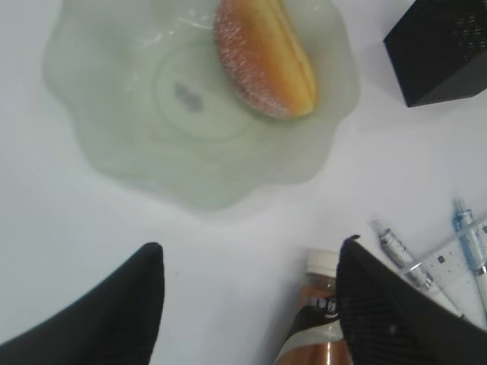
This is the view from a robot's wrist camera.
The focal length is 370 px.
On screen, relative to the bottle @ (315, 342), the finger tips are higher.
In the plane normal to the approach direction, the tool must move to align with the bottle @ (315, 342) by 4 cm to the right and 11 cm down.
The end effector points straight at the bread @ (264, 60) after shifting 1 cm to the right and 5 cm up.
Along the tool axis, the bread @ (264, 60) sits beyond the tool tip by 17 cm.
